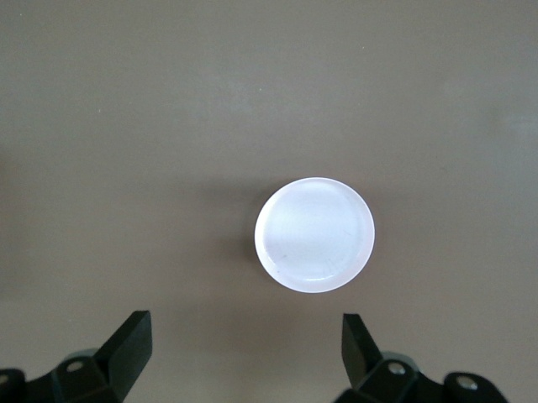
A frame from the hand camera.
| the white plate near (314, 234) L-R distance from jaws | 8.4cm to the right |
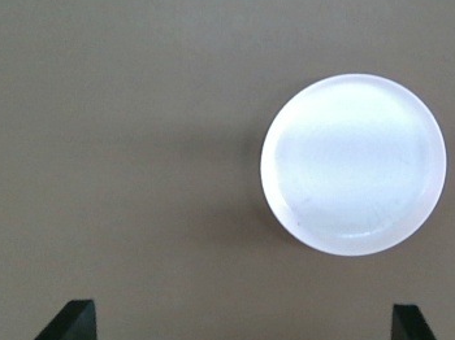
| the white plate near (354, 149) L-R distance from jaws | 8.9cm to the right |
